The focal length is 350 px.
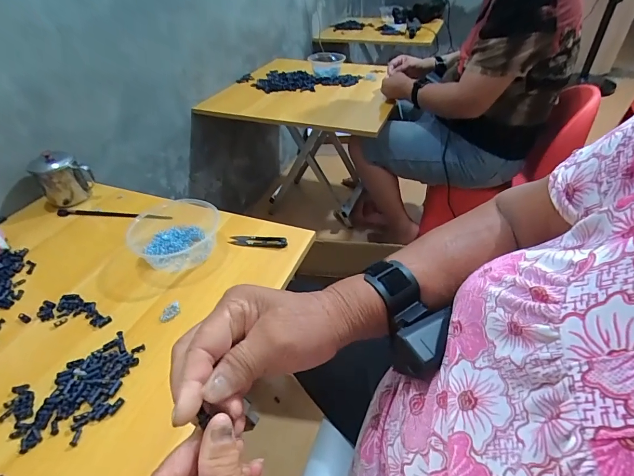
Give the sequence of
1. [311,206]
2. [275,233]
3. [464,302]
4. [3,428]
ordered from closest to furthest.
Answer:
[464,302], [3,428], [275,233], [311,206]

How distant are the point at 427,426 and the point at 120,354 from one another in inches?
15.41

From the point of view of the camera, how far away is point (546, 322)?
0.187m

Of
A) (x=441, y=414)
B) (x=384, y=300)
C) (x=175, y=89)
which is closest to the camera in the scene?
(x=441, y=414)

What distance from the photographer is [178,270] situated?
573mm

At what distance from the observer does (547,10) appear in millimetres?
734

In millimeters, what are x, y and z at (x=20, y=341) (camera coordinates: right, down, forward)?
(-400, 140, 478)

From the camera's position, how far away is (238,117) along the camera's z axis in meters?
1.050

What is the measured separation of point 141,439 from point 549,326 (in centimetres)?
40.1

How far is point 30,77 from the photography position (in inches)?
30.23

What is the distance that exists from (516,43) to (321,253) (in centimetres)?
67.3

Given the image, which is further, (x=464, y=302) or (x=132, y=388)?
(x=132, y=388)

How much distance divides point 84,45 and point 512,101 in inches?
40.79

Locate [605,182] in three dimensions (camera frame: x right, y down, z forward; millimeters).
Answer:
(183, -35, 225)

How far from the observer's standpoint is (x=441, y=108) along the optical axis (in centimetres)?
90.1

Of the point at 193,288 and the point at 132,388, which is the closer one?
the point at 132,388

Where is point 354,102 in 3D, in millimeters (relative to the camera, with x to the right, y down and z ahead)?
(121, -435, 1135)

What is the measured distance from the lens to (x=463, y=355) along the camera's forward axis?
0.230 metres

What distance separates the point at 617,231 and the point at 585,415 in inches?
3.94

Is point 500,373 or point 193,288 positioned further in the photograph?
point 193,288

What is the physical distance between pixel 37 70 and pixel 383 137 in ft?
2.784

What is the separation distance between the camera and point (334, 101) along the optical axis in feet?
3.664

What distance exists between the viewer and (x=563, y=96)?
3.166 ft
